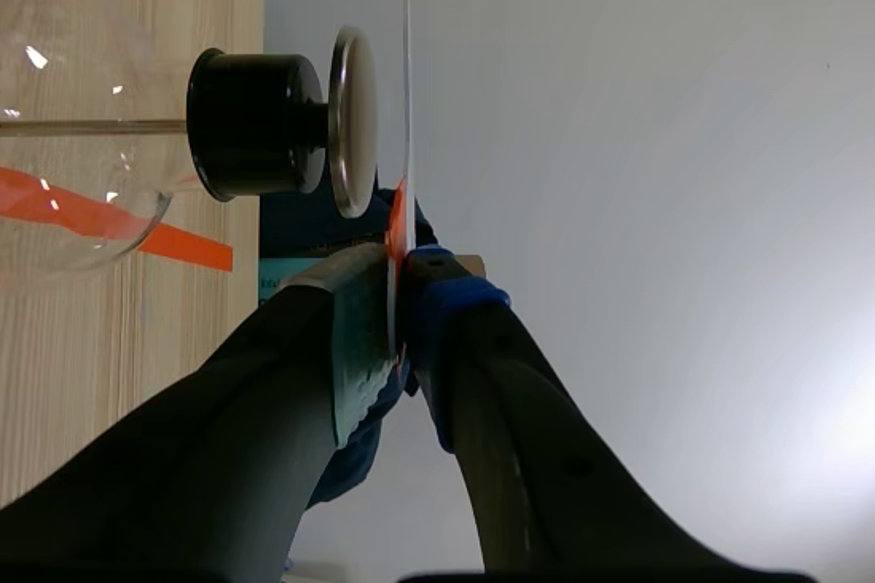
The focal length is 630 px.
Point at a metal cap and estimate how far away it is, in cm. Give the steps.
Location: (354, 89)
Opposite edges: (352, 29), (352, 217)
Span in the image = 217 - 29 = 188 px
Real span ≈ 4.7 cm
Depth = focal length × real span / span in the image = 630 × 4.7 / 188 = 15.8 cm
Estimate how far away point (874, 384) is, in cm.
152.4
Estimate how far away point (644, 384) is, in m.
1.54
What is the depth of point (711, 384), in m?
1.54
